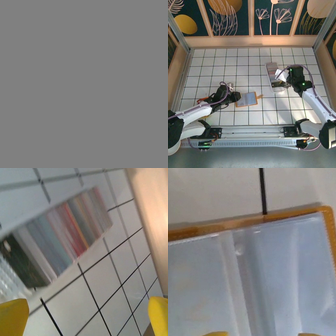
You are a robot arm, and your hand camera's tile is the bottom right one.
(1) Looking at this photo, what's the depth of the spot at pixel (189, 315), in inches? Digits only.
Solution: 6
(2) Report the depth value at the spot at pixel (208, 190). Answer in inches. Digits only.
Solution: 6
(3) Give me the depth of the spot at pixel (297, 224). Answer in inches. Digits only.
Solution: 8
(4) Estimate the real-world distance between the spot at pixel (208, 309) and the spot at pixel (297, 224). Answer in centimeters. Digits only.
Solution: 8
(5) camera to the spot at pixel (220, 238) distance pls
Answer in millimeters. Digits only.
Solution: 159
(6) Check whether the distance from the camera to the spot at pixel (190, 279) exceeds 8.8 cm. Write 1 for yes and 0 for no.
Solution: 1
